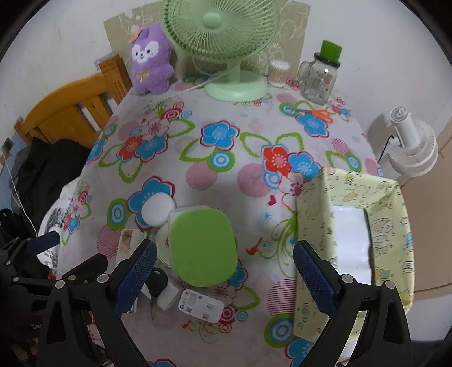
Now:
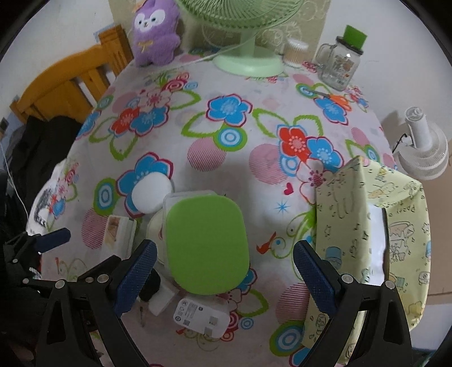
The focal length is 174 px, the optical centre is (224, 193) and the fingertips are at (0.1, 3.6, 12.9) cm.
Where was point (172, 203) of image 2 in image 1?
[174, 216]
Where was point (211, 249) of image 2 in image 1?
[206, 250]
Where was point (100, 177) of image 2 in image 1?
[112, 197]
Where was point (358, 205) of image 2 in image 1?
[323, 208]
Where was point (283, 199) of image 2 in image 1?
[267, 209]
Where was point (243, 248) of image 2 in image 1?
[232, 250]
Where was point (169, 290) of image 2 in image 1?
[175, 287]
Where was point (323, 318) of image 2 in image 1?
[307, 306]
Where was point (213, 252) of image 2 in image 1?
[208, 252]
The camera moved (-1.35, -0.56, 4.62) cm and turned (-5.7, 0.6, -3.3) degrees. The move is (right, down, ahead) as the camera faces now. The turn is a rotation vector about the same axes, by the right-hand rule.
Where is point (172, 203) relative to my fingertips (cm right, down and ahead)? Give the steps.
In image 1: (174, 216)
Lens distortion: small
With the camera's turn undone = (174, 216) rotated by (5.7, -0.6, 3.3) degrees = (172, 196)
Parallax in y = 196 - 203 = -7 px, too small to triangulate
Estimated depth ~ 16.8 cm
Right of the camera ~ -5.2 cm
Down from the camera ~ 1.0 cm
Offset = (right, down, depth) - fingertips = (-5.2, 1.0, 16.8) - (0.1, 3.6, 12.9) = (-5.3, -2.6, 3.9) cm
Between the fingers? no
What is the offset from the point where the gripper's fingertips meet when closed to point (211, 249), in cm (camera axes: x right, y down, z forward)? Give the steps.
In image 1: (206, 250)
Lens distortion: small
With the camera's turn undone = (206, 250) rotated by (5.7, -0.6, 3.3) degrees = (202, 230)
Parallax in y = 230 - 249 = -19 px
Pixels from centre = 230 - 193 = 37 px
Depth = (focal length * move down - pixels from centre * move ahead) / parallax = (174 * (-0.56) - 37 * 4.62) / (-19) = (-97.44 - 170.94) / (-19) = -268.38 / (-19) = 14.1 cm
Right of the camera ~ -1.1 cm
Down from the camera ~ 4.8 cm
Offset = (right, down, depth) - fingertips = (-1.1, 4.8, 14.1) - (0.1, 3.6, 12.9) = (-1.2, 1.2, 1.2) cm
Between the fingers? maybe
